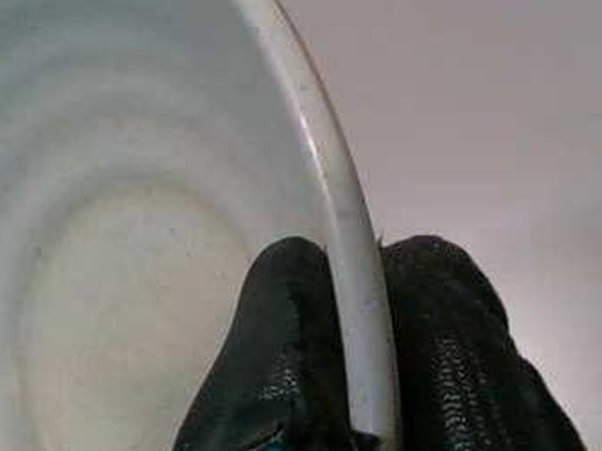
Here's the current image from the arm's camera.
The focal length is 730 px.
| depth of point x=85, y=139 (mm) | 140 |
| further back: point x=90, y=340 or point x=487, y=415 | point x=90, y=340 |
| point x=49, y=353 depth from viewpoint (mm) | 146 |
